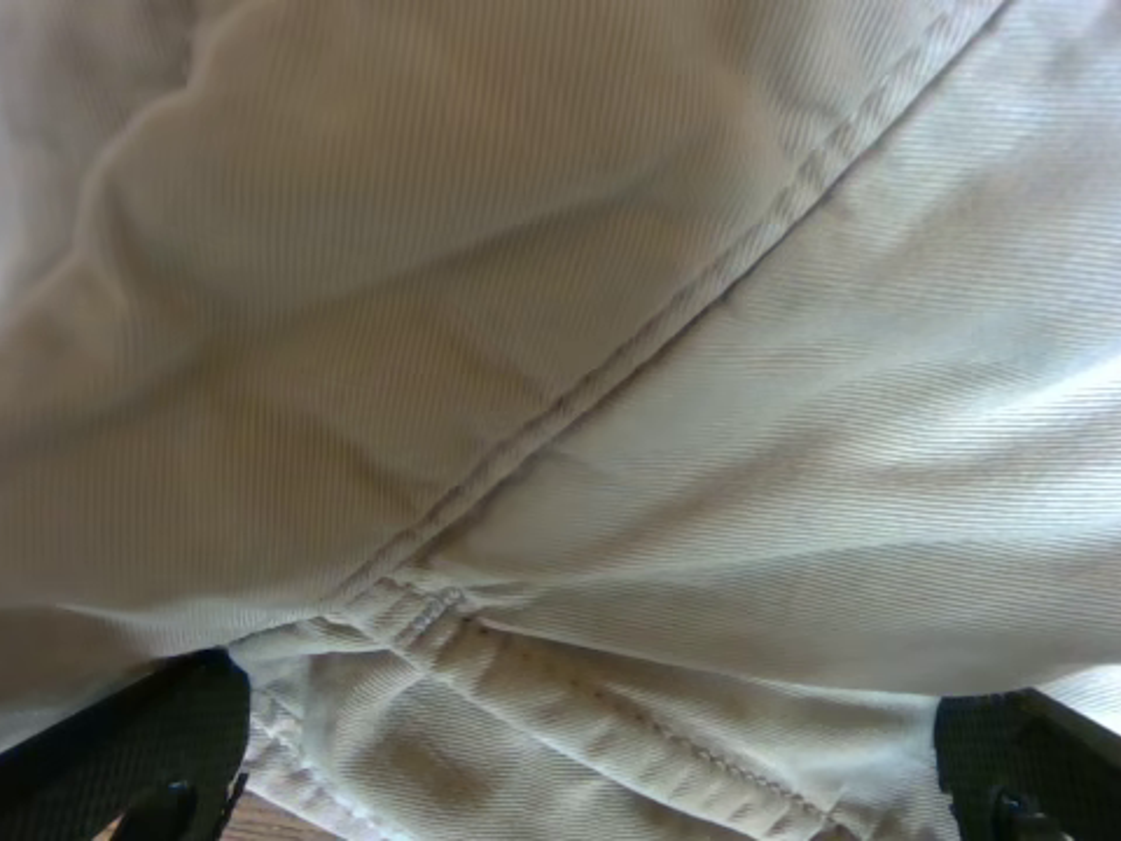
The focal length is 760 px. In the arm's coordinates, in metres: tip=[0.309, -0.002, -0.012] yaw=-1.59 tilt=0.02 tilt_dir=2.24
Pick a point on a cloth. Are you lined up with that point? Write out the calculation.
Cloth: at (599, 377)
Going straight down, the gripper lands at: (593, 674)
Gap right in the image ≈ -0.001 m
Gap up in the image ≈ 0.041 m
Image right, in the arm's axes = (cos(yaw), sin(yaw)) = (cos(-1.59), sin(-1.59)) = (-0.019, -1.000)
Image up, in the arm's axes = (-sin(yaw), cos(yaw)) = (1.000, -0.019)
Move = gap right × image right + gap up × image up = -0.001 × (-0.019, -1.000) + 0.041 × (1.000, -0.019) = (0.041, 0.000) m
Target = tip + move = (0.309, -0.002) + (0.041, 0.000) = (0.350, -0.002) m
Length of the move = √(0.041² + 0.000²) = 0.041 m
Lined up (within 0.02 m)? 0.041 ≥ 0.02, so no
